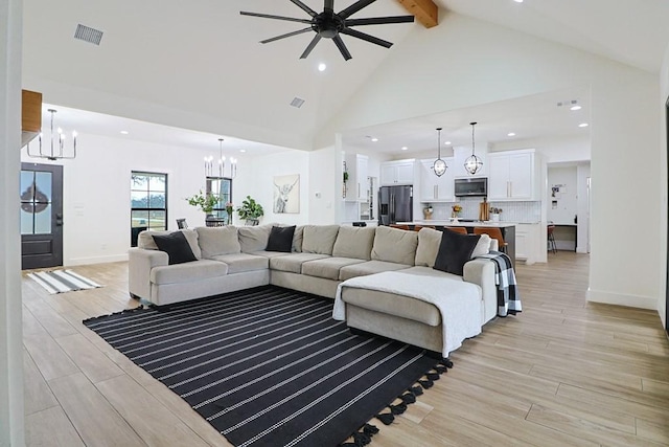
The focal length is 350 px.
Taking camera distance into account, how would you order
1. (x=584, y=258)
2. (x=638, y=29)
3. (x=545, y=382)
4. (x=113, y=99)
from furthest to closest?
(x=584, y=258), (x=113, y=99), (x=638, y=29), (x=545, y=382)

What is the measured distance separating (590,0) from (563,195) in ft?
26.3

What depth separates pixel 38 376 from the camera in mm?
2371

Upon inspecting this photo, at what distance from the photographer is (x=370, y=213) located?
10078 mm

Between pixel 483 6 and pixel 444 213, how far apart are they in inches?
224

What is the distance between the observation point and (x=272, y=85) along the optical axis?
234 inches

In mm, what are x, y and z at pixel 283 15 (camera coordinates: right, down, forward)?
(-692, -2839, 4785)

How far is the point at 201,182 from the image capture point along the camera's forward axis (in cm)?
923

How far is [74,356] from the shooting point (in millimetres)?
2703

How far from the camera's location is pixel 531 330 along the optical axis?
3283mm

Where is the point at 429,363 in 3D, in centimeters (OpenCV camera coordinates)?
(69, 103, 257)

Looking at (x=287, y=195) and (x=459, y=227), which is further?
(x=287, y=195)

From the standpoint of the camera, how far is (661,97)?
12.4 feet

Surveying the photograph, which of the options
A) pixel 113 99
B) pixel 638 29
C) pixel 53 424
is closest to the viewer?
pixel 53 424

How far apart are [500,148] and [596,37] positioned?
5.15 metres

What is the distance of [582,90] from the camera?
4.53 meters

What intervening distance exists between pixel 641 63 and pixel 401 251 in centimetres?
331

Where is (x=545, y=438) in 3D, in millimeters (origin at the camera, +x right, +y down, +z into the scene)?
(1054, 1073, 1755)

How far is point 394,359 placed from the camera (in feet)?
8.68

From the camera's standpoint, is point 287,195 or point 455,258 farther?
point 287,195

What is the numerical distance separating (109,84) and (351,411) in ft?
16.9

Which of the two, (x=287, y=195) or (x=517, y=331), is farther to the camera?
(x=287, y=195)

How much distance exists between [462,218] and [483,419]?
25.0 feet
